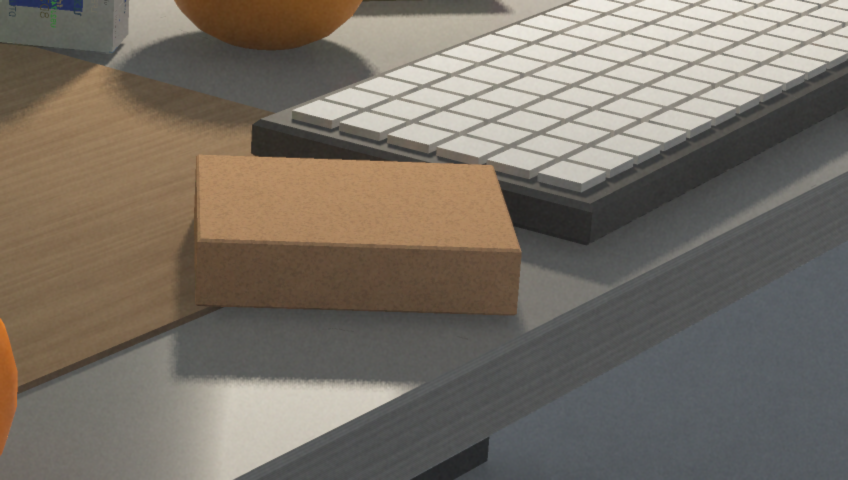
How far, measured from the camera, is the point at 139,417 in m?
0.739

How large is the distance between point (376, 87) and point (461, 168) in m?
0.099

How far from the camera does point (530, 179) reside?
0.896 meters

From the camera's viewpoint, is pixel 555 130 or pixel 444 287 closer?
pixel 444 287

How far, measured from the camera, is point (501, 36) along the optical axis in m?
1.046

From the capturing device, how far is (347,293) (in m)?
0.813

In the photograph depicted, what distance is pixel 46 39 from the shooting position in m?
1.048

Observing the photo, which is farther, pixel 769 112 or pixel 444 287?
pixel 769 112

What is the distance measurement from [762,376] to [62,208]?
1.754 m

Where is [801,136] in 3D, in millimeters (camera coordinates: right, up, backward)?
(136, 37, -1014)

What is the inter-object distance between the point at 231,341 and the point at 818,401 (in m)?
1.790

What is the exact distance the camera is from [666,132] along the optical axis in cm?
94.3

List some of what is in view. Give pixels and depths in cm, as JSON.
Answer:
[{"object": "box", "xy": [353, 236], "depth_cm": 81.4}]

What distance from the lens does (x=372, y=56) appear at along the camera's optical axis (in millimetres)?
1076

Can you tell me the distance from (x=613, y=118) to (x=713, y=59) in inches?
3.62

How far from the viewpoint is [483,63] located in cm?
101.2

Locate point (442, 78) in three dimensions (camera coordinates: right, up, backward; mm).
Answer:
(7, 57, -989)

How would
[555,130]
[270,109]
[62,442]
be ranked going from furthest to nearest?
[270,109]
[555,130]
[62,442]
